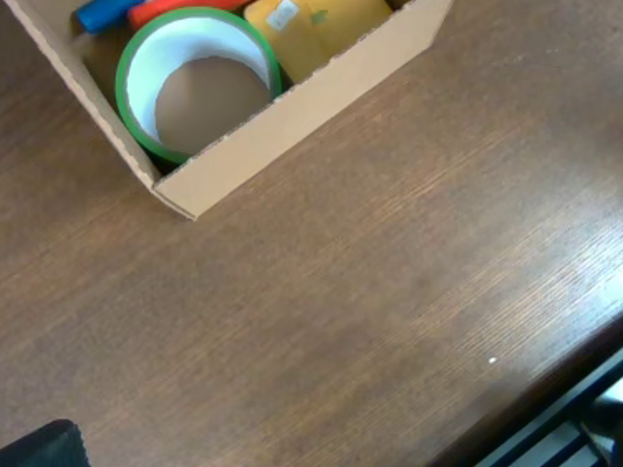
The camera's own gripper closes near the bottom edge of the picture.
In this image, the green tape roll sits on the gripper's left.
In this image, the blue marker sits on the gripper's left.
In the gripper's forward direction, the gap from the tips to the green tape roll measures 0.267 metres.
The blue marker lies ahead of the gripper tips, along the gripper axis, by 0.267 metres.
